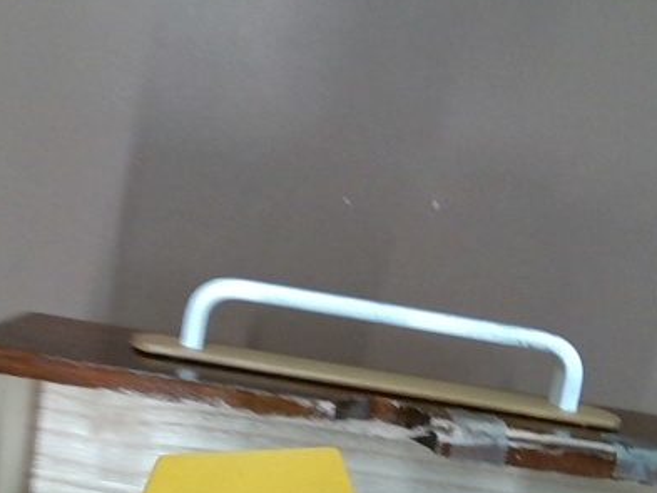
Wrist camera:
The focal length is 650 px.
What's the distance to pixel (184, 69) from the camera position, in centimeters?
39.0 cm
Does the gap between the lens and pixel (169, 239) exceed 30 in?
no
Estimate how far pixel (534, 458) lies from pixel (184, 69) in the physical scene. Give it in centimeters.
28.9 cm
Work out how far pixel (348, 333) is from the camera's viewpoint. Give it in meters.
0.409 m
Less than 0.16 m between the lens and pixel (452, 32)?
no
